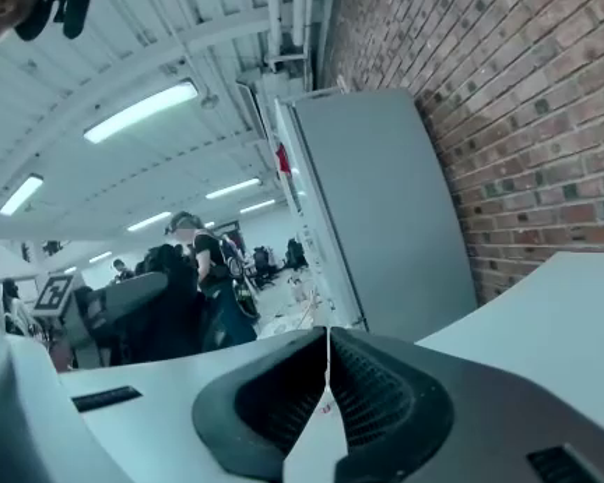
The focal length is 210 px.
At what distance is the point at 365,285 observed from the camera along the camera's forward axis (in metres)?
0.683

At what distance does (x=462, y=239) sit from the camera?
2.249 feet

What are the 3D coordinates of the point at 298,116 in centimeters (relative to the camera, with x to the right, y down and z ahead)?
(-2.1, -44.2, 67.4)

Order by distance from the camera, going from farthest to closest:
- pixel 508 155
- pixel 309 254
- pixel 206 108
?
pixel 206 108
pixel 309 254
pixel 508 155

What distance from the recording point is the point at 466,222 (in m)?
0.720

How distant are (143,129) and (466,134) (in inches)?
129.91

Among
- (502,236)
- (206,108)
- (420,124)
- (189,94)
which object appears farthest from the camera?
(206,108)

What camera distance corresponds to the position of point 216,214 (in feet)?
14.156

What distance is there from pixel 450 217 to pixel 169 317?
875 mm

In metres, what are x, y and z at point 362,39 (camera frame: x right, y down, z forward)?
(0.321, -1.177, 0.881)

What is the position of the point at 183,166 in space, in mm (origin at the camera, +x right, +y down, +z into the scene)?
(-1997, -1210, 3206)

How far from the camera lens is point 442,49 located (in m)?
0.471

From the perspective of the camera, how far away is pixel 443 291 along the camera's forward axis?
0.687m

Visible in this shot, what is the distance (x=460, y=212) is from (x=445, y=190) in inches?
5.99

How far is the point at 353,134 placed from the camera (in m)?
0.677

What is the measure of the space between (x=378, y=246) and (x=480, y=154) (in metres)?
0.496

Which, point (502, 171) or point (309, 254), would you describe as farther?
point (309, 254)

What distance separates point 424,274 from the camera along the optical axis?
0.685m

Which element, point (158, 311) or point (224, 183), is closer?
point (158, 311)

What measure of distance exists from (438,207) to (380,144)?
0.323 metres

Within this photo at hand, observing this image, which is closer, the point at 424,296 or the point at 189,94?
the point at 424,296

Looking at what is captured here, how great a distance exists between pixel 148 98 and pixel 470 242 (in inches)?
96.23

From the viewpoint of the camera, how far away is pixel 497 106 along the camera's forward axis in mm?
396
